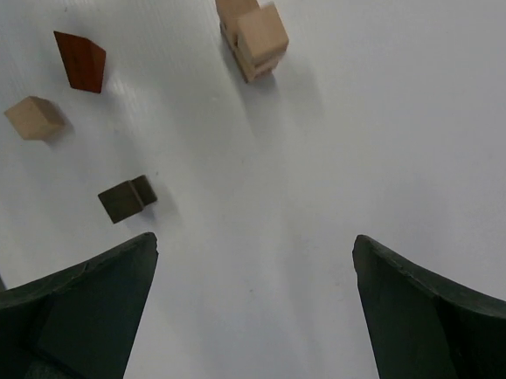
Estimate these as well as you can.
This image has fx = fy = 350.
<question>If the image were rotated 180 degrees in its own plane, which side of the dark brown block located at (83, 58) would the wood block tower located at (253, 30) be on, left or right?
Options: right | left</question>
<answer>left</answer>
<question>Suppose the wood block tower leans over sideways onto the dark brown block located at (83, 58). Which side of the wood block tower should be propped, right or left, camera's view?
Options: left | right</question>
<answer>left</answer>
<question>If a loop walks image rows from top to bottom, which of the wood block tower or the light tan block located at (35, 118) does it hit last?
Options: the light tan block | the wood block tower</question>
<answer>the light tan block</answer>
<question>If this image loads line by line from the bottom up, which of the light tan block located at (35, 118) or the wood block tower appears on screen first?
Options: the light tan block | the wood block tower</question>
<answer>the light tan block</answer>
